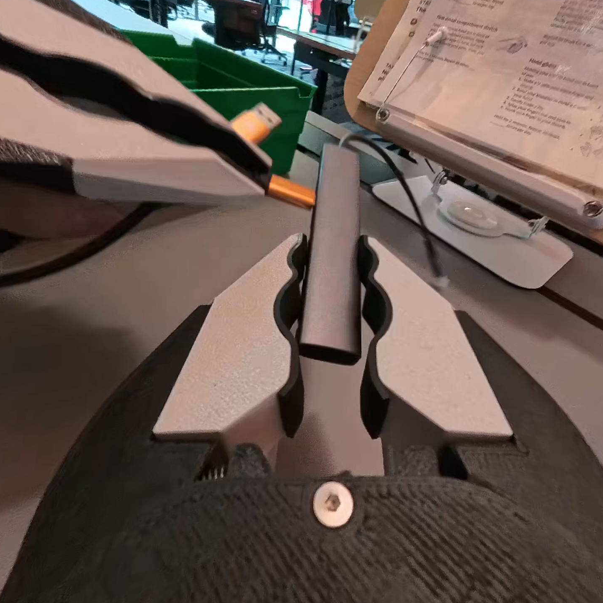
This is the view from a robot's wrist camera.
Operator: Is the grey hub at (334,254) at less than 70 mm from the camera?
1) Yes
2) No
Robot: 2
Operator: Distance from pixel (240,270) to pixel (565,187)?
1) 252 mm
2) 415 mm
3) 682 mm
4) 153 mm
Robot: 1
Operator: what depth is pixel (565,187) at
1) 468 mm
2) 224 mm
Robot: 2
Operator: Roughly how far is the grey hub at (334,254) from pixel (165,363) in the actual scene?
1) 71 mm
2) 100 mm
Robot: 1
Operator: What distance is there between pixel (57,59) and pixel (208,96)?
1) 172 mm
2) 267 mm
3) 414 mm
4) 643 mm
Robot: 1
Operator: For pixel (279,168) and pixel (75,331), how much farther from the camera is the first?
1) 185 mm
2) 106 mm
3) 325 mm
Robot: 1
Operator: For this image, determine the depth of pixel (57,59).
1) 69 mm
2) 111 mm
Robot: 2
